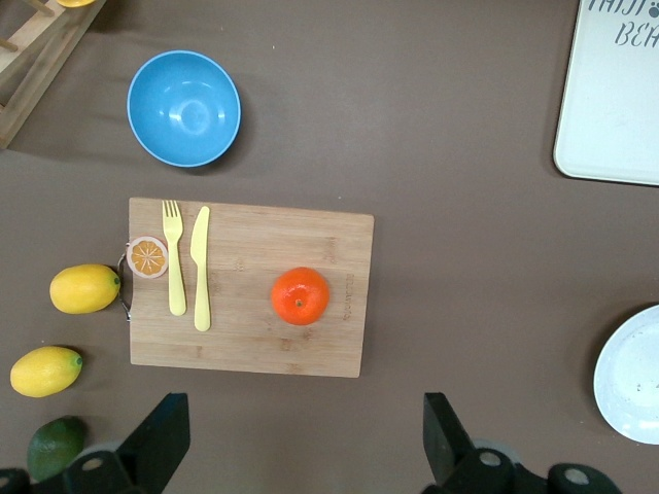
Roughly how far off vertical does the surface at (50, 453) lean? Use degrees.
76 deg.
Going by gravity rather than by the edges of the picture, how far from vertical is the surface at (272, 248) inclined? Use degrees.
90 deg.
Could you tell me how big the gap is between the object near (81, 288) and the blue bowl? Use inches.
6.3 inches.
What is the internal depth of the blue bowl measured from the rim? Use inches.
1.5 inches.
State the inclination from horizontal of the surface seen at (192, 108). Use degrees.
5 deg.
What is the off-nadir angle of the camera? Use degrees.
8 deg.
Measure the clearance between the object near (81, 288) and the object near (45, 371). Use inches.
2.5 inches.
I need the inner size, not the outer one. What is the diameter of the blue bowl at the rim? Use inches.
5.0 inches.
